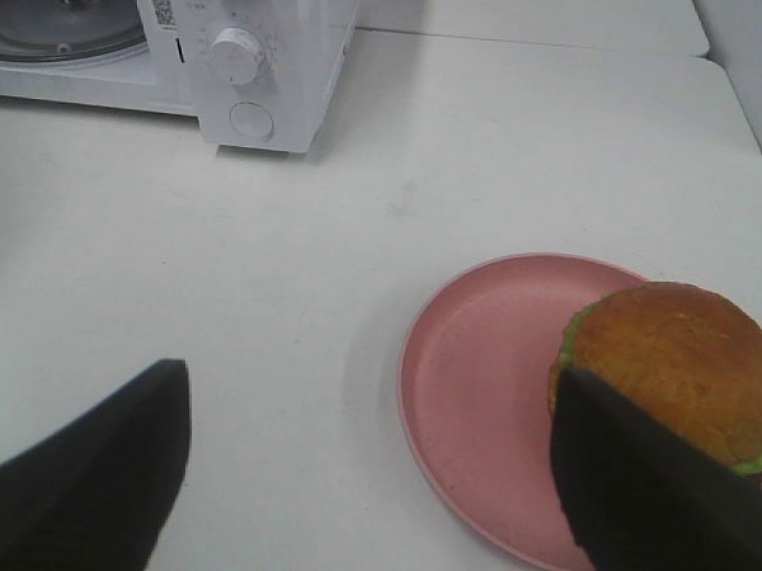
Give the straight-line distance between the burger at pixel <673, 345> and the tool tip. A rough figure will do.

9 inches

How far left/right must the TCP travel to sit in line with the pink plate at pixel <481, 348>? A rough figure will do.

right 3 inches

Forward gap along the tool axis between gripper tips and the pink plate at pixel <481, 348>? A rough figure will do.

10 inches

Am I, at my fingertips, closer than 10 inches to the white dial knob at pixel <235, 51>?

nope

